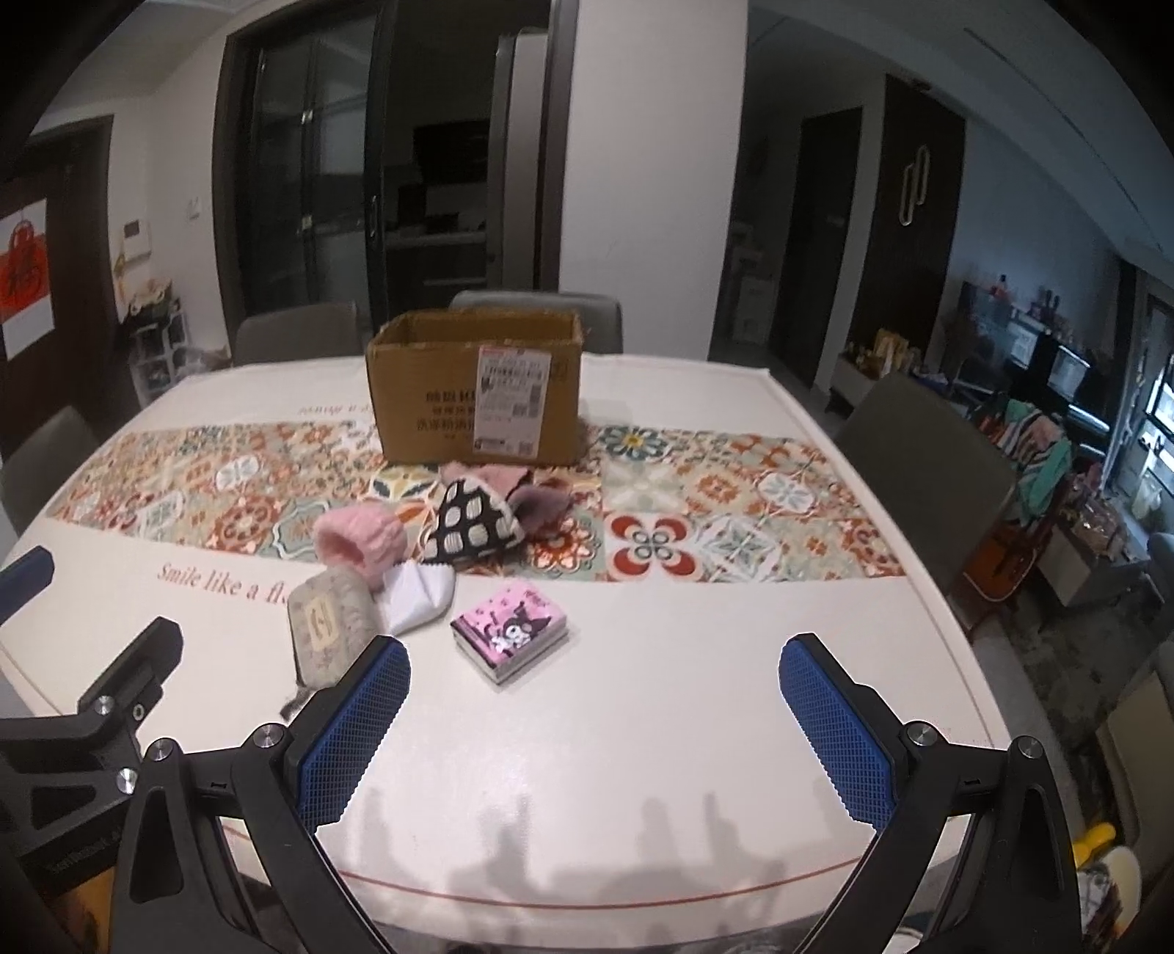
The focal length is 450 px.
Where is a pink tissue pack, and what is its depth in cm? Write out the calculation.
Position in the image: (507, 630)
Endpoints: (490, 598), (533, 660)
Apparent span = √((533 − 490)² + (660 − 598)²) = 75 px
Physical span ≈ 5.5 cm
Depth = focal length × physical span / apparent span = 450 × 5.5 / 75 = 33.0 cm
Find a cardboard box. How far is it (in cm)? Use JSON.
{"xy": [475, 385], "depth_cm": 44.8}
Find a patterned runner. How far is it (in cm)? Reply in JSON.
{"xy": [670, 505], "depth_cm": 47.9}
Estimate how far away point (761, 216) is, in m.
2.981
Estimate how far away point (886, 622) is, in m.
0.357
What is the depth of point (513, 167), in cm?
135.6
